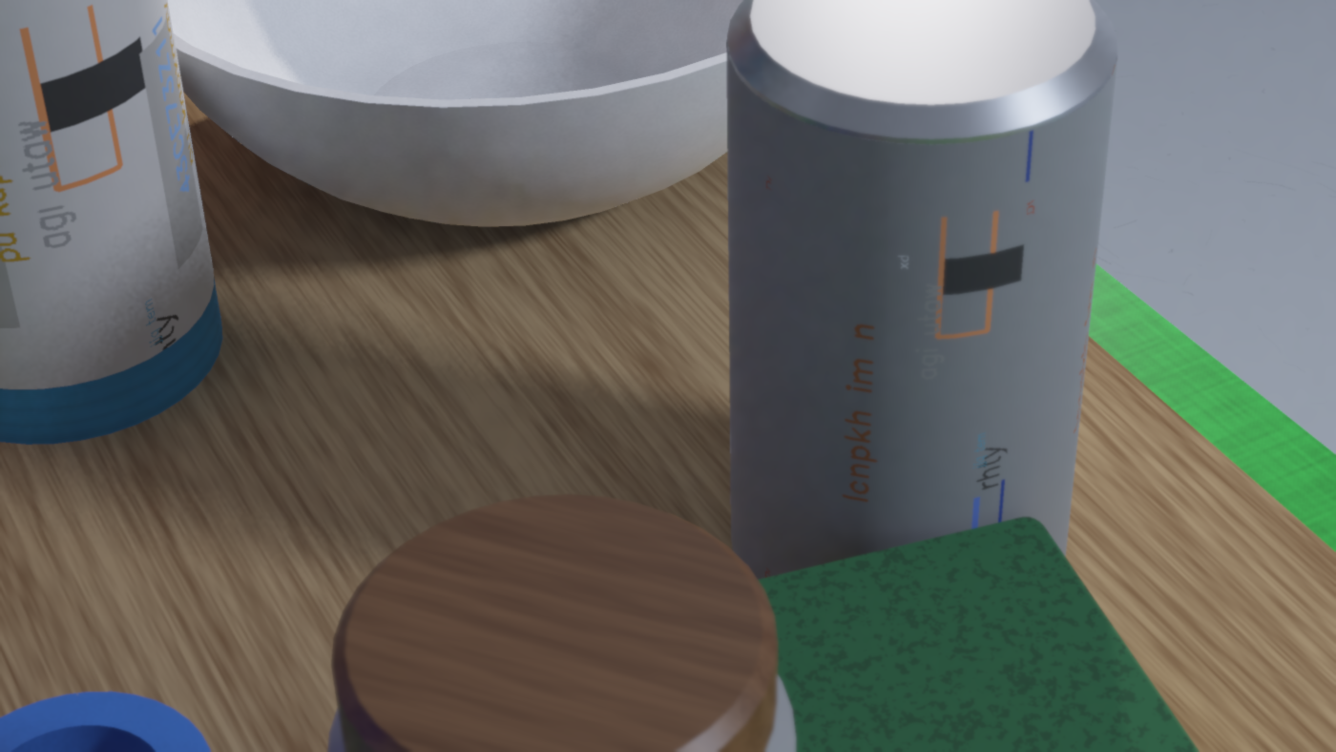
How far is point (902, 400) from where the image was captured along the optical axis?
0.413 m

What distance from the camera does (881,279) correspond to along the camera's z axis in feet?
1.306

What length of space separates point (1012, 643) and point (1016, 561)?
2.1cm

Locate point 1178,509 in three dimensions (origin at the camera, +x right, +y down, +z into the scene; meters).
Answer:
(0.104, 0.027, 0.488)

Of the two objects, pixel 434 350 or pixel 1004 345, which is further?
pixel 434 350

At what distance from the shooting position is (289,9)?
0.623 m

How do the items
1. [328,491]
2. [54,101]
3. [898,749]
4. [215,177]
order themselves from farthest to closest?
[215,177] → [328,491] → [54,101] → [898,749]

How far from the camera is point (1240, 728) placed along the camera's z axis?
439 millimetres

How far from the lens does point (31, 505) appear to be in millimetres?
497

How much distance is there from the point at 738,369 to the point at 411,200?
0.124 metres

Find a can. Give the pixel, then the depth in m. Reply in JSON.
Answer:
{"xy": [908, 266], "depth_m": 0.396}

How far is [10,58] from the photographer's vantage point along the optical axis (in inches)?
18.01

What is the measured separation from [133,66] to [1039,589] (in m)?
0.207

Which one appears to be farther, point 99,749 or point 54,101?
point 54,101

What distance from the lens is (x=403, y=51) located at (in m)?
0.633

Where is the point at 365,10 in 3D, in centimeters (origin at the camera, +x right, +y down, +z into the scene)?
(-8.1, -9.7, 63.6)

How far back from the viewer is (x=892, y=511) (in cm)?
42.8

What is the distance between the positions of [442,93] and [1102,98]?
0.259 meters
